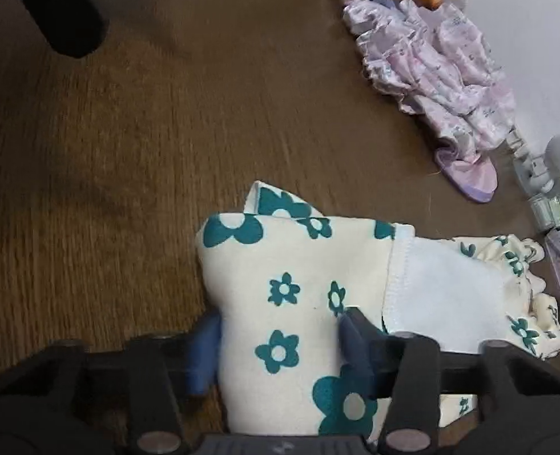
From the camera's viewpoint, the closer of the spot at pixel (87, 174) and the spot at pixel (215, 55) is the spot at pixel (87, 174).
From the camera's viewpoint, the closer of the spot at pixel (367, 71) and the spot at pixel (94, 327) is the spot at pixel (94, 327).
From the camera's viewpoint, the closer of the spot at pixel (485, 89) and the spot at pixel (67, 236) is the spot at pixel (67, 236).
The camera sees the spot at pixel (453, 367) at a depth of 9.1 centimetres.
